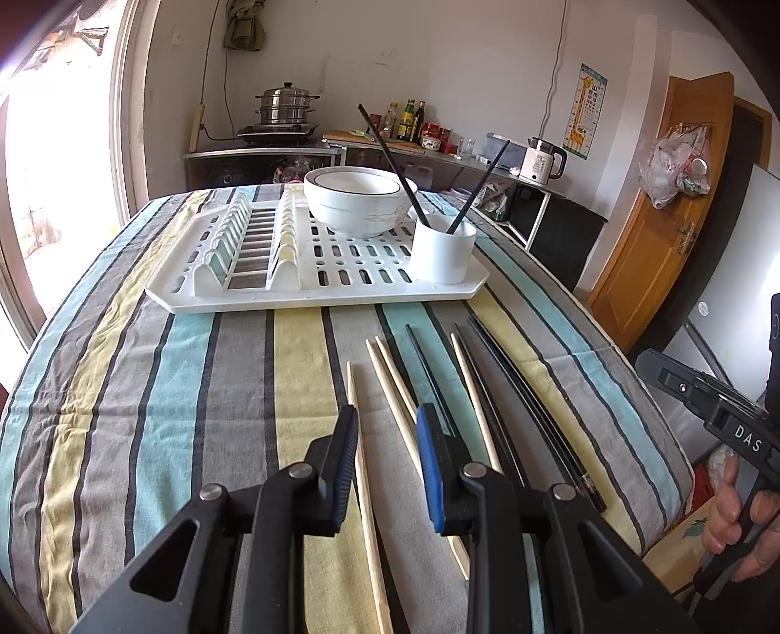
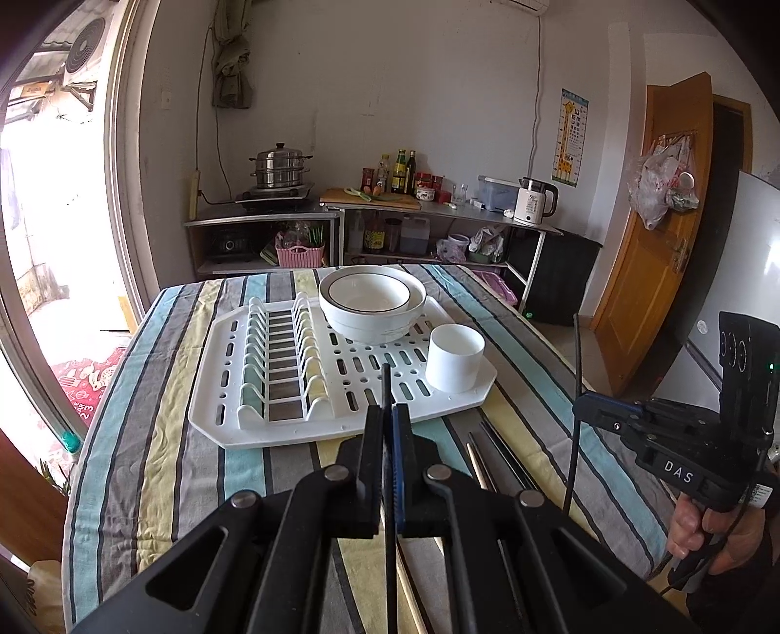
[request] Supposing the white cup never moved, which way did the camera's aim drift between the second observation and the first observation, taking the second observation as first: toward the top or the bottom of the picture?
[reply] the bottom
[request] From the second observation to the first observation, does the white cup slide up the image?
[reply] yes
